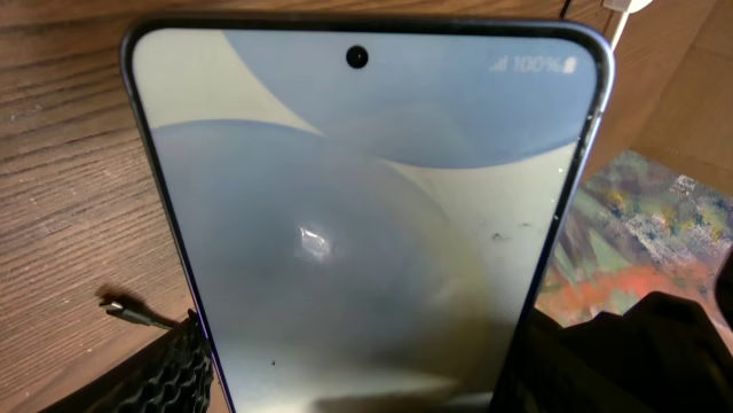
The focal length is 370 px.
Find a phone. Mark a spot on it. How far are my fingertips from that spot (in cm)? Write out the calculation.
Where the fingertips would meet: pixel (363, 339), depth: about 9.5 cm
Phone: pixel (368, 142), depth: about 6.5 cm
Ahead = object depth - fingertip depth = 6.5 - 9.5 = -3.0 cm
Right of the fingertips: about 0.1 cm
Down from the fingertips: about -4.5 cm
Total distance = sqrt(ahead^2 + right^2 + down^2) = sqrt((-3.0)^2 + 0.1^2 + (-4.5)^2) = 5.4 cm
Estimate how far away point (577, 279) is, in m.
1.042
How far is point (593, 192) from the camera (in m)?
0.896
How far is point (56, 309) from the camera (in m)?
0.176
